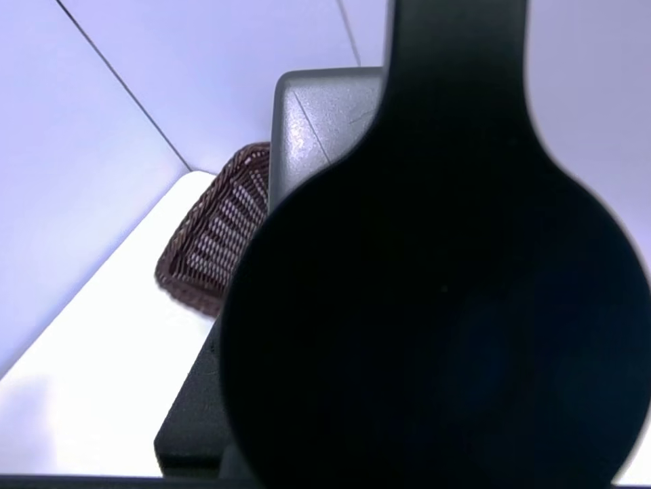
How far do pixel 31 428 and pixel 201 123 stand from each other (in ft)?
1.365

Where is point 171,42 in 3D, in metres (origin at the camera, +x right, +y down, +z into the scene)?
(-0.167, -0.219, 0.479)

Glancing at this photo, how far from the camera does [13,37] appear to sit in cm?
47.8

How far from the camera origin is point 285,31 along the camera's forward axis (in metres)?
0.383

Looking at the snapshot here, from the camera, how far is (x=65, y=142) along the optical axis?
21.75 inches

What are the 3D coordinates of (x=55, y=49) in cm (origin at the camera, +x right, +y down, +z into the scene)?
(-31.6, -22.8, 51.3)

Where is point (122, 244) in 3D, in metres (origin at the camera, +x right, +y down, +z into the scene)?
(-0.307, 0.000, 0.661)

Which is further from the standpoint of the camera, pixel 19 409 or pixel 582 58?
pixel 19 409

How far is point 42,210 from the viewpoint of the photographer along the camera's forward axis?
554 mm

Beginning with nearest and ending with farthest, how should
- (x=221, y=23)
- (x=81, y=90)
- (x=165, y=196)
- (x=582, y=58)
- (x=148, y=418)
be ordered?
(x=582, y=58)
(x=221, y=23)
(x=148, y=418)
(x=81, y=90)
(x=165, y=196)

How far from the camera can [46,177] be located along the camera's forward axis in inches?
21.48

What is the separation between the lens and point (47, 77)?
1.688ft

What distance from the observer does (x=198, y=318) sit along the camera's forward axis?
0.532m

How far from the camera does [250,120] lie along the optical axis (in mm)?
510

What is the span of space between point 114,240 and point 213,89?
0.953ft

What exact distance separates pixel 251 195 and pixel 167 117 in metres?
0.199

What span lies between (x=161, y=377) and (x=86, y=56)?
1.315 ft

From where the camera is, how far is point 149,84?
0.566m

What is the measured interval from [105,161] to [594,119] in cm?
57.2

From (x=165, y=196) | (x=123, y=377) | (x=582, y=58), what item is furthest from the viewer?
(x=165, y=196)

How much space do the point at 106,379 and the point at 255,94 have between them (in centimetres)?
37.0

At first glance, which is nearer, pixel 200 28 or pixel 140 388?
pixel 200 28

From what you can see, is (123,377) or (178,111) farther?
(178,111)
